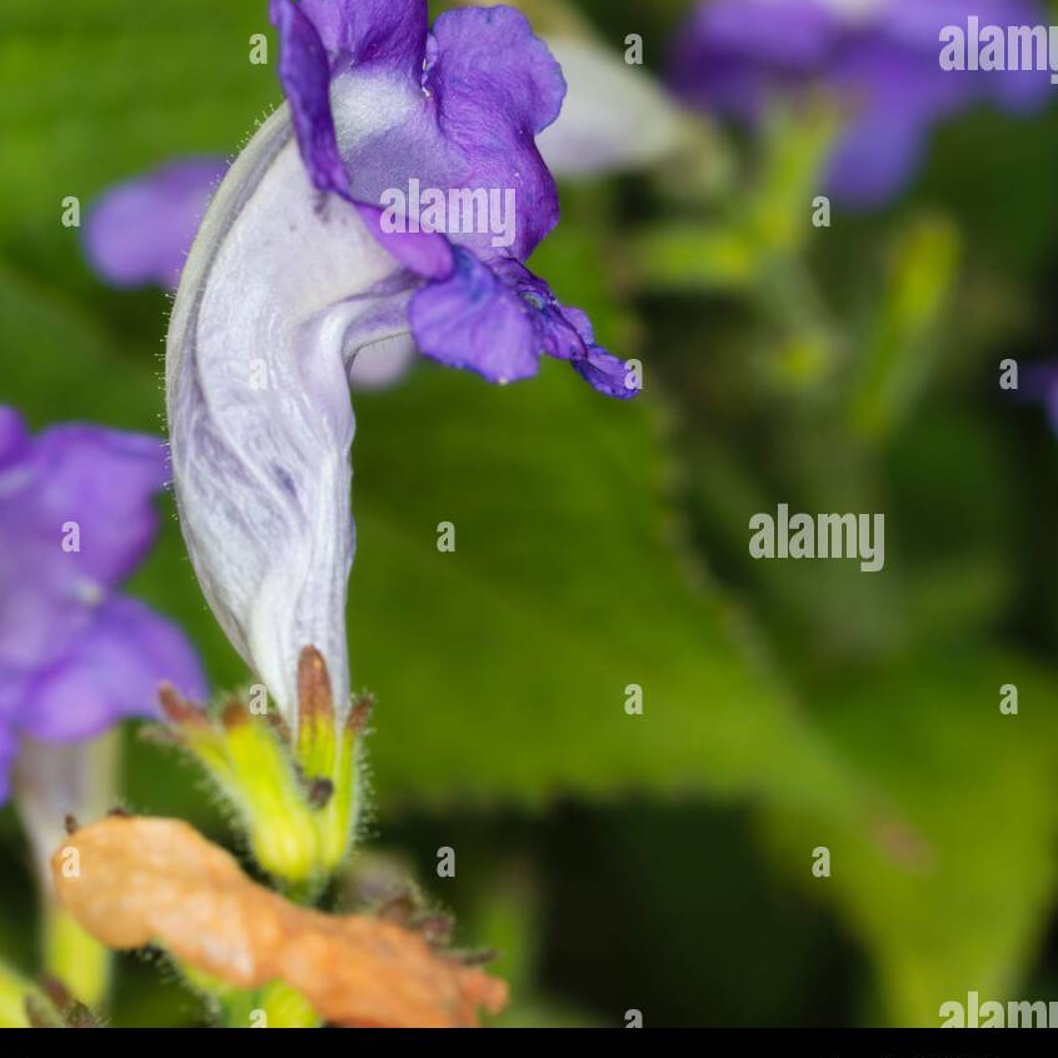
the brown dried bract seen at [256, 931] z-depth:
12 cm
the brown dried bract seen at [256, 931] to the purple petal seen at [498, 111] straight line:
4 cm
